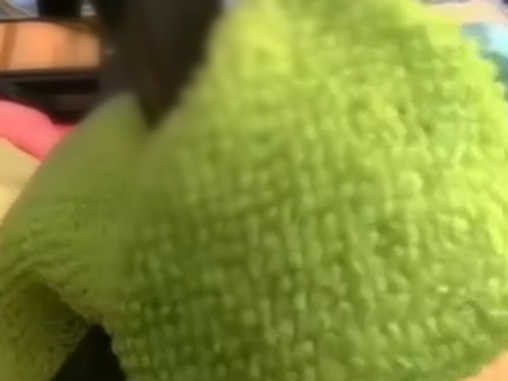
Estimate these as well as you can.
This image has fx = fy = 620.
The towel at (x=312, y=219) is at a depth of 66 mm.
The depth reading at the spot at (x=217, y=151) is 66 mm.
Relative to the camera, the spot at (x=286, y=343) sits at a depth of 63 mm.
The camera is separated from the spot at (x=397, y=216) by 67 mm.
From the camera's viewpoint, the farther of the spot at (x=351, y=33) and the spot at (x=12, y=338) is the spot at (x=12, y=338).
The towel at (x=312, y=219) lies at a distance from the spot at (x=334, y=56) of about 18 mm.
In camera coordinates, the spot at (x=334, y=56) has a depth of 70 mm.
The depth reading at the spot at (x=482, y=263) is 70 mm.
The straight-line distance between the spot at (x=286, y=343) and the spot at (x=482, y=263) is 23 mm.
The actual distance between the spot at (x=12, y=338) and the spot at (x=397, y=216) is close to 61 mm.
